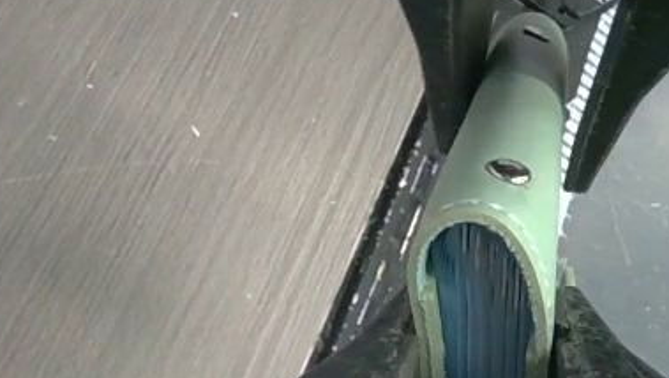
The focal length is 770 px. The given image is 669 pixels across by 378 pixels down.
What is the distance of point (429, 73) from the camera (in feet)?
0.50

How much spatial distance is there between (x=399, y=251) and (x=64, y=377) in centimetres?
19.8

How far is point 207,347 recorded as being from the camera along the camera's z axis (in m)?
0.44

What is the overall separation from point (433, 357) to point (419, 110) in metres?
0.42

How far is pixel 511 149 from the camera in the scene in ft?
0.39

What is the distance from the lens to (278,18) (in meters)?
0.49

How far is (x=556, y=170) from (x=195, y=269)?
1.116 ft

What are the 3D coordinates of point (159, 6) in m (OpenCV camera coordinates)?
(-0.096, -0.104, 0.469)

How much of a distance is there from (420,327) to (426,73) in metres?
0.06

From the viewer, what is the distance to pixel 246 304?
0.45m

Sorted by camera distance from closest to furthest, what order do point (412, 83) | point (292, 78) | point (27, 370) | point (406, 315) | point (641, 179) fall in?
point (406, 315), point (27, 370), point (292, 78), point (412, 83), point (641, 179)

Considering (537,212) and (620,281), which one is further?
(620,281)

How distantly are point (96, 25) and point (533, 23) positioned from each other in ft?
1.09

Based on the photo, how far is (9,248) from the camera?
0.41 m

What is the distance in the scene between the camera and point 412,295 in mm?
107

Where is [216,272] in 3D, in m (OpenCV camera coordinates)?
(-0.063, 0.047, 0.446)

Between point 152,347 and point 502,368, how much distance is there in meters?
0.34

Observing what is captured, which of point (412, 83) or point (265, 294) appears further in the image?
point (412, 83)

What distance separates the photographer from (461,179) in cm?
10.9

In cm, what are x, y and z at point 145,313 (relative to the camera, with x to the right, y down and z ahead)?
(-9.6, 6.6, 42.9)

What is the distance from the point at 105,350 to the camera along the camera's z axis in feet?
1.37

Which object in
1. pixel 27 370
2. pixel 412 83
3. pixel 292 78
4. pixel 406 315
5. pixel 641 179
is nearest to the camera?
pixel 406 315

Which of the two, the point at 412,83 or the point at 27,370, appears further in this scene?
the point at 412,83
